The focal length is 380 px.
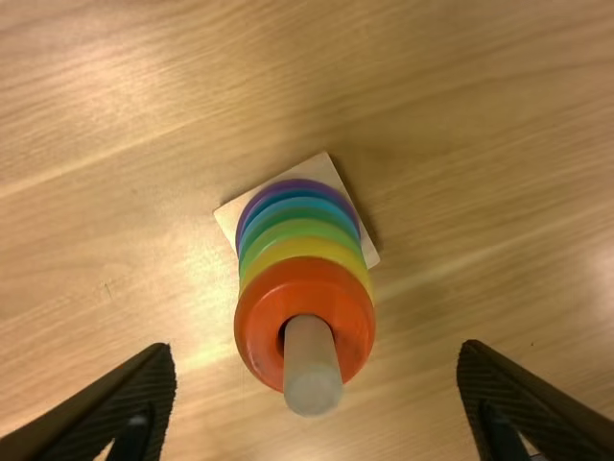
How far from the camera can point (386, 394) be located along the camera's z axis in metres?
0.297

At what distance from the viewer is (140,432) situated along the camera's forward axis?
66 mm

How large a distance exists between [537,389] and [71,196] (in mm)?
283

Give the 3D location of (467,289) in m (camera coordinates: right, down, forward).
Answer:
(0.119, 0.046, 0.282)

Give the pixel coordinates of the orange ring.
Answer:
(264, 326)

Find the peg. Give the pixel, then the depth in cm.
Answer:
(312, 369), 8.9 cm

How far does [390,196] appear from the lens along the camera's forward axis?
0.266m

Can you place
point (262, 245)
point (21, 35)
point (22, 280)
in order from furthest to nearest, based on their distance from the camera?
point (22, 280), point (21, 35), point (262, 245)

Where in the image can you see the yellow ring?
(305, 249)

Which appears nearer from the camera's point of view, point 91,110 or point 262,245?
point 262,245

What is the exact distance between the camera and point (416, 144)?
0.259 metres

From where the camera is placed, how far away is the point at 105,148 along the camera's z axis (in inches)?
9.84

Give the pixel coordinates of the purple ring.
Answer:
(308, 185)

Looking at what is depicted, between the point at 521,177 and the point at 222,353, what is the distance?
25.5cm

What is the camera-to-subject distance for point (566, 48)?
0.251 m

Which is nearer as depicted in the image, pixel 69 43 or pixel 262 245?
pixel 262 245

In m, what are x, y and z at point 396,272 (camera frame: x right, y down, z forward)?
(0.064, 0.032, 0.277)

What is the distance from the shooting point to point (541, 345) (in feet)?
0.967

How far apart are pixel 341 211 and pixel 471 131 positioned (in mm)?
126

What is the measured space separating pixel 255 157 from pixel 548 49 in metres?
0.211

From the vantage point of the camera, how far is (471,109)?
10.09 inches
